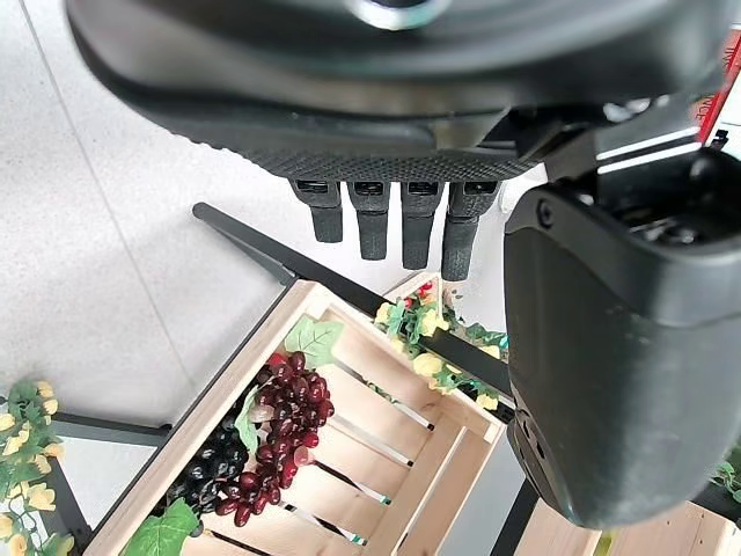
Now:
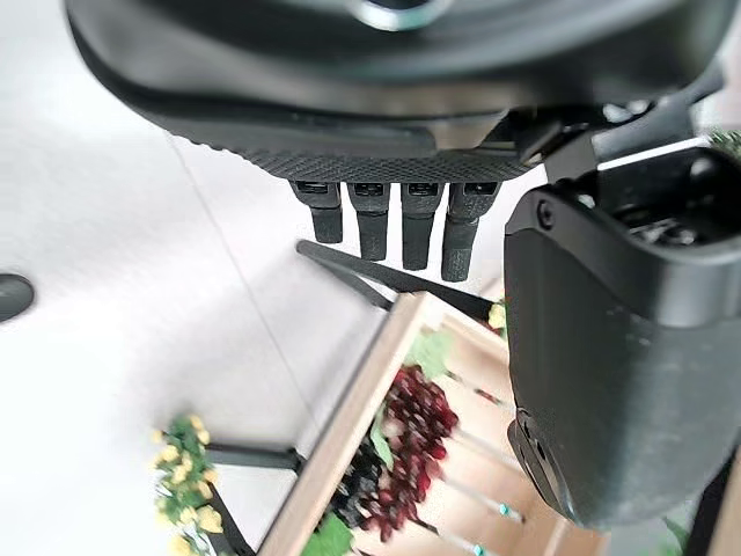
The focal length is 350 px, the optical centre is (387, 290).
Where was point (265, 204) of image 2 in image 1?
[160, 157]
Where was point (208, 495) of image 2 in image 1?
[46, 470]
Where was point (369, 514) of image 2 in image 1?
[226, 497]
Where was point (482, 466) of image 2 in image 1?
[355, 452]
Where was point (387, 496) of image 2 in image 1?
[249, 479]
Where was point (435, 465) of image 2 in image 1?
[305, 451]
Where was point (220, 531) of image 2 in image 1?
[52, 509]
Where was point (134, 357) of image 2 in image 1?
out of view
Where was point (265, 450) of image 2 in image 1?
[131, 425]
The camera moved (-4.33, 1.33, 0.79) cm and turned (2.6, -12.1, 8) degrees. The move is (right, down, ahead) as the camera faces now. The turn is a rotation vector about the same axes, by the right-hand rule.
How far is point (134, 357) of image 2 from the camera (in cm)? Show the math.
Same point in image 1: out of view, so can't triangulate
Depth by eye ≈ 57.3 cm
